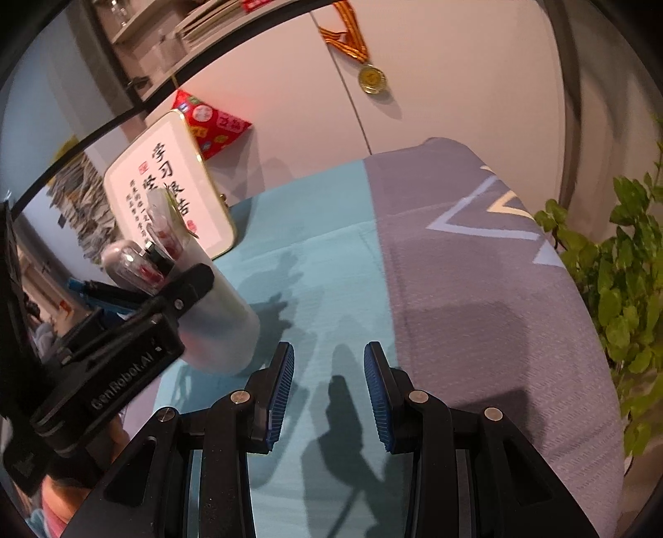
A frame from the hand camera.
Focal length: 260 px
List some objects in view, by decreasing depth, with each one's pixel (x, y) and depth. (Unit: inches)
1. gold medal: [372, 80]; 15.1 in
2. framed calligraphy sign: [166, 153]; 11.0 in
3. pen: [152, 251]; 4.4 in

